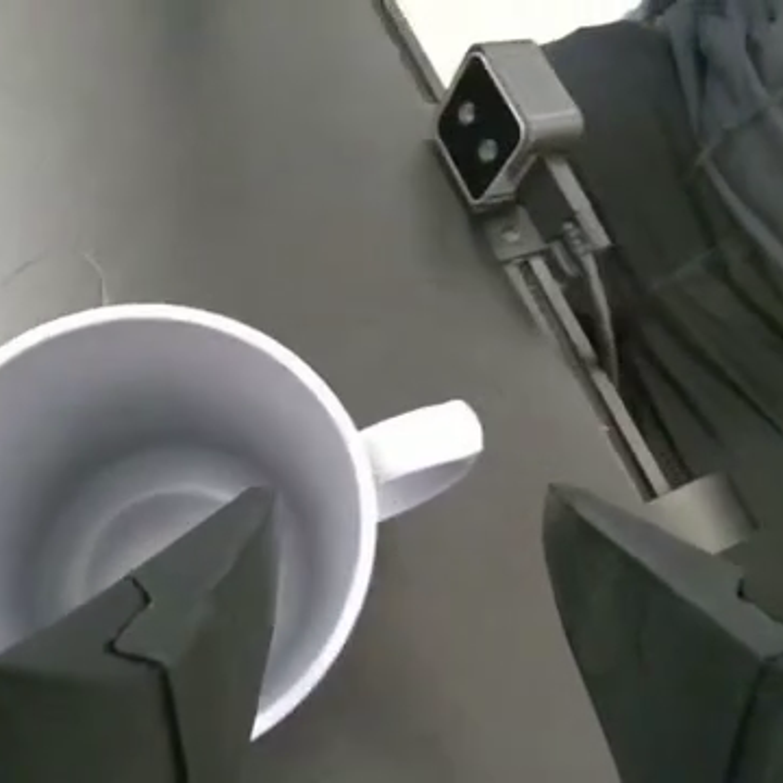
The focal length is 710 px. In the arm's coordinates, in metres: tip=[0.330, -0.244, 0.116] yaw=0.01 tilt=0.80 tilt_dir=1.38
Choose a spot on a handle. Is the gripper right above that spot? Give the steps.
Handle: pixel (425, 442)
Spot straight below the gripper: (385, 550)
Offset right in the picture ≈ 0.012 m
Offset up in the picture ≈ 0.026 m
Picture right, in the arm's axes = (cos(yaw), sin(yaw)) = (cos(0.01), sin(0.01)) = (1.000, 0.010)
Picture up, in the arm's axes = (-sin(yaw), cos(yaw)) = (-0.010, 1.000)
Move = offset right · picture right + offset up · picture up = 0.012 · (1.000, 0.010) + 0.026 · (-0.010, 1.000) = (0.012, 0.026) m
Goal = tip + move = (0.330, -0.244) + (0.012, 0.026) = (0.342, -0.218) m
Length of the move = √(0.012² + 0.026²) = 0.029 m
Lined up (within 0.02 m)? 0.029 ≥ 0.02, so no
